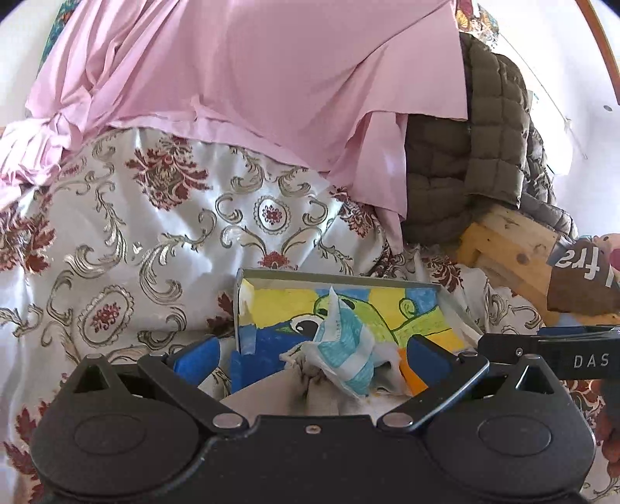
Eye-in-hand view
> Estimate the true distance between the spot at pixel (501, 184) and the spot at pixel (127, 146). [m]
About 0.735 m apart.
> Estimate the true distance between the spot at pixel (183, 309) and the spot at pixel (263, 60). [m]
About 0.727 m apart.
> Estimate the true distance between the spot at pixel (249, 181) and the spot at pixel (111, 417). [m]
About 0.480 m apart.
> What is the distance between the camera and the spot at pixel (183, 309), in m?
Maybe 0.306 m.
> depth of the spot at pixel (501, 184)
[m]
I'd say 0.495 m.
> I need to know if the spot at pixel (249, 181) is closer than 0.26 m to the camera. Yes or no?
no
